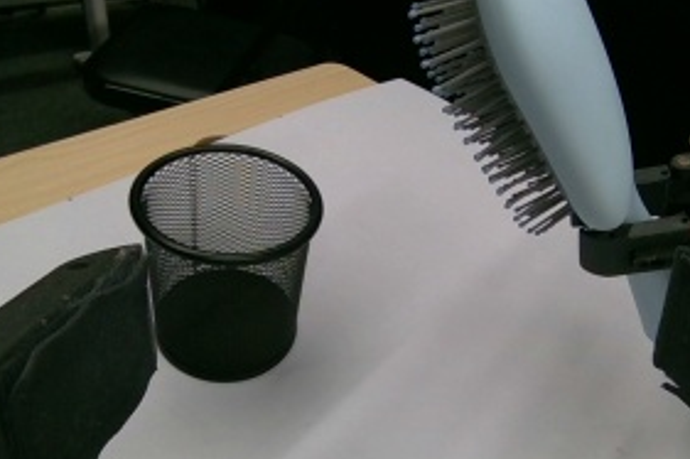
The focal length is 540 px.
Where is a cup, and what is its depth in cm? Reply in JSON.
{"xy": [224, 202], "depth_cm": 30.2}
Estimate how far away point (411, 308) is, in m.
0.36
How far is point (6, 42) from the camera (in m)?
1.69
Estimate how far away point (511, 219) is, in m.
0.46
